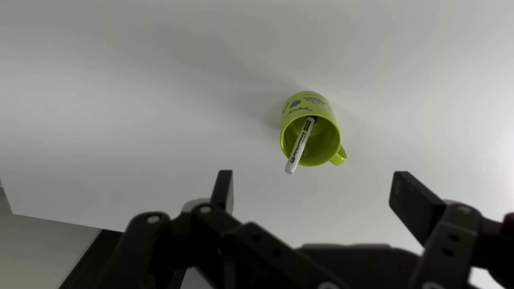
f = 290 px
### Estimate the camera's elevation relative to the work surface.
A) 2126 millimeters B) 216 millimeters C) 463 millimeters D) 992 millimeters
C

